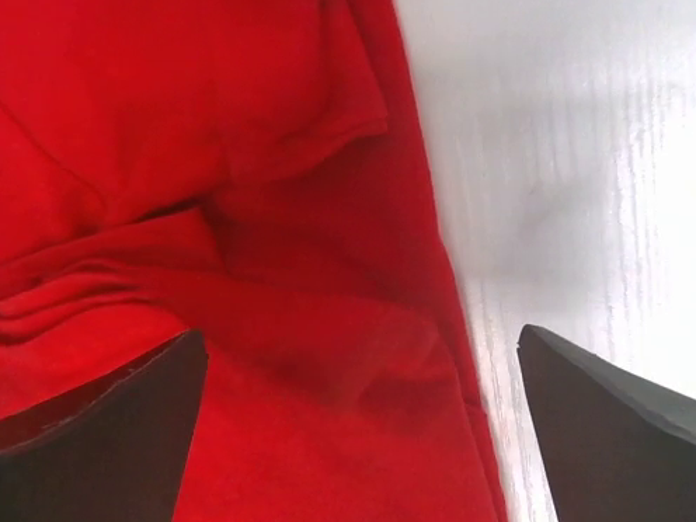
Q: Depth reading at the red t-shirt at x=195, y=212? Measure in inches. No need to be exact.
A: 8
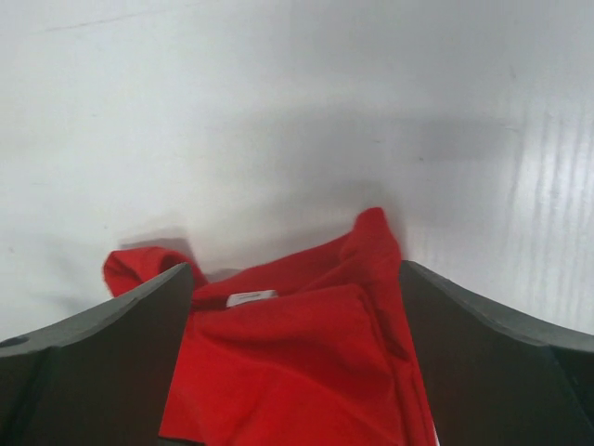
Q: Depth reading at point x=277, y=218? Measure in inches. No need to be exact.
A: 9
